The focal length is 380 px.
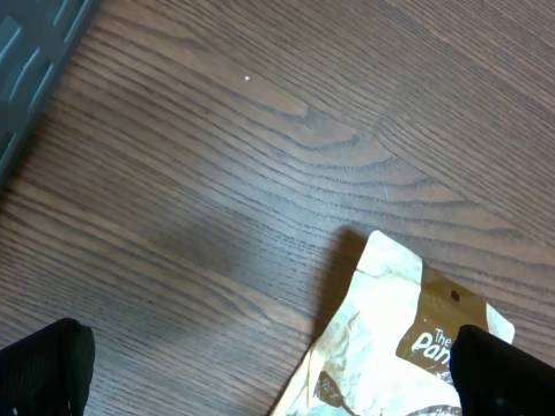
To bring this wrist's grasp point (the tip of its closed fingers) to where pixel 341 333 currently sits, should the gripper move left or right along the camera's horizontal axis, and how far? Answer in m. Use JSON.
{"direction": "right", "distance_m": 0.042}

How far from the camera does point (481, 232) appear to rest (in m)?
0.276

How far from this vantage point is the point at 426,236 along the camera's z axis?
0.874ft

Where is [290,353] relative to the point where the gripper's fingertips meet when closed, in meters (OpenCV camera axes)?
(0.012, 0.062, 0.153)

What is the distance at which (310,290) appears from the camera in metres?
0.250

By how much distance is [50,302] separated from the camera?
217mm

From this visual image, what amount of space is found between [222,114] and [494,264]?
22.2 cm

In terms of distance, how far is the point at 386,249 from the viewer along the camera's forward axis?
0.752 feet

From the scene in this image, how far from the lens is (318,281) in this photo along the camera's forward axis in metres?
0.251

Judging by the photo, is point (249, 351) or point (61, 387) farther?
point (249, 351)

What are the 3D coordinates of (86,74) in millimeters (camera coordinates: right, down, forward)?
(-113, -79, 217)

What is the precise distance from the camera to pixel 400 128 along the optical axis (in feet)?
0.853

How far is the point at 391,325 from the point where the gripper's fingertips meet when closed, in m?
0.147

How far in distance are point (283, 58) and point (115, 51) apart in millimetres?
103

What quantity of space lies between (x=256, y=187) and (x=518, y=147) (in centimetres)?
19.8

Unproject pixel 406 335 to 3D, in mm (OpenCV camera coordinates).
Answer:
(75, 75, 222)

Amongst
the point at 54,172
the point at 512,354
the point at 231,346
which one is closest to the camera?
the point at 512,354

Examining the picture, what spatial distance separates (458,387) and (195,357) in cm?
17.8

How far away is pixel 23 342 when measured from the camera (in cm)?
7.5

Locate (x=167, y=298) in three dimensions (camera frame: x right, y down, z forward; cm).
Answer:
(-6.9, 5.6, 23.1)

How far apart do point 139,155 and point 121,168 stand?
0.013 metres

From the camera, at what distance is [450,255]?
0.271 meters

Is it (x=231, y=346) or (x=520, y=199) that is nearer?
(x=231, y=346)

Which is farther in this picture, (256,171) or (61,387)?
(256,171)

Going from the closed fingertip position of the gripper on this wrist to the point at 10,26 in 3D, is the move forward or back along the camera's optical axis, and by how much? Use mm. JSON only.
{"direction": "forward", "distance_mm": 31}

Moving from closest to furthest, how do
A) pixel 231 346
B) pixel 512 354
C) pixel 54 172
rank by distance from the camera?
pixel 512 354, pixel 54 172, pixel 231 346

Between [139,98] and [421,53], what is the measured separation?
0.627 feet
